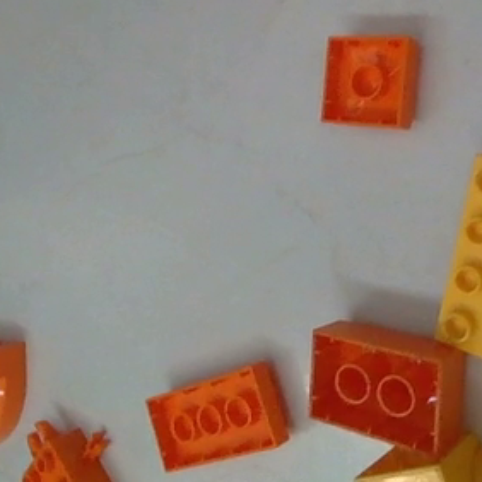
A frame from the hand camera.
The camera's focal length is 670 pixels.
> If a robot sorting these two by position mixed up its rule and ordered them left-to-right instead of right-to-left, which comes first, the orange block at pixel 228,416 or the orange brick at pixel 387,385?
the orange block
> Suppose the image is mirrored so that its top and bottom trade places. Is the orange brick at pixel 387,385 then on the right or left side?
right
